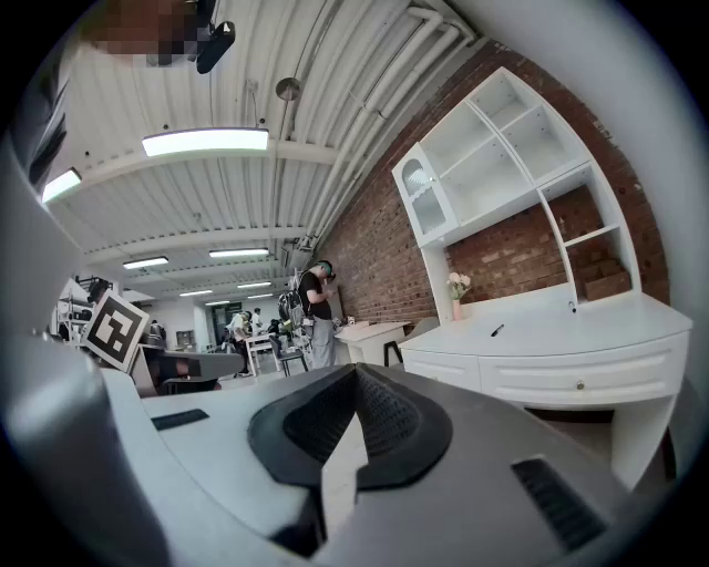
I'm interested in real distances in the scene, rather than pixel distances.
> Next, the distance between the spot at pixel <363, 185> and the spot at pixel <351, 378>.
approximately 2.32m
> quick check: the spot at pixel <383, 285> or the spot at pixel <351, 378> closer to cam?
the spot at pixel <351, 378>
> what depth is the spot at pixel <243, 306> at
approximately 4.08m
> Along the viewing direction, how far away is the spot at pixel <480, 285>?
approximately 0.97m
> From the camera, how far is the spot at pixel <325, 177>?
approximately 2.20m
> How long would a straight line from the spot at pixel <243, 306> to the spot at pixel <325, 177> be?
approximately 3.95m
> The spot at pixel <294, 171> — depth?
approximately 1.94m
